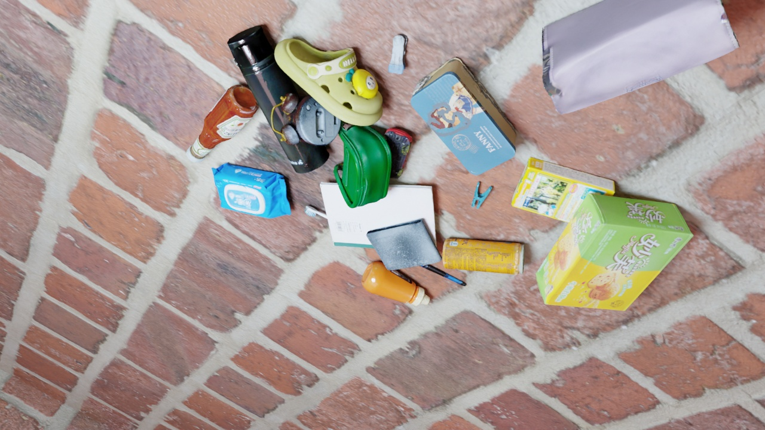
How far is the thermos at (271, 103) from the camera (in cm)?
91.3
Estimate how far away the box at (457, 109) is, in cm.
83.5
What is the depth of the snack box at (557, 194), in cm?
89.1
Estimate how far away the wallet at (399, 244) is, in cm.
103.1
